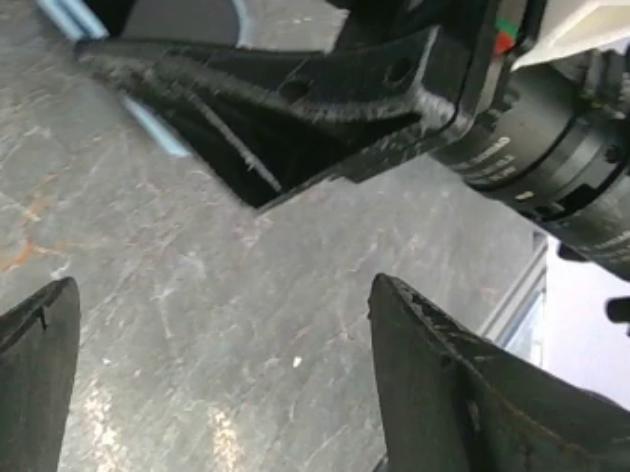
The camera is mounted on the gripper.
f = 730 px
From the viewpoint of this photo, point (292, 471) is 45.3 centimetres away.
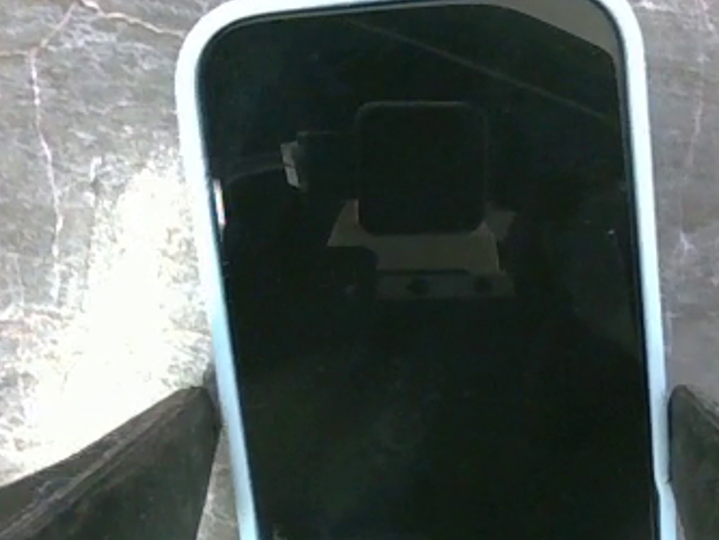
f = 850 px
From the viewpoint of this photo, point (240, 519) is 15.2 centimetres away.
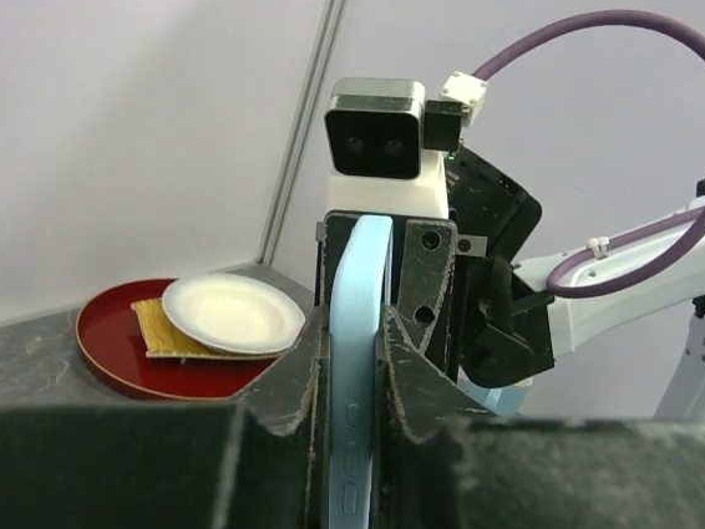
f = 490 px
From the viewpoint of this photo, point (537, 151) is 77.7 centimetres away.
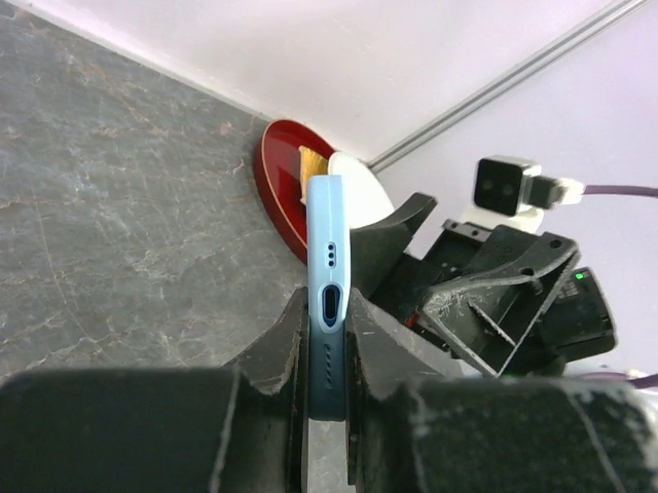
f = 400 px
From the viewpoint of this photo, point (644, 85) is 74.0 centimetres away.
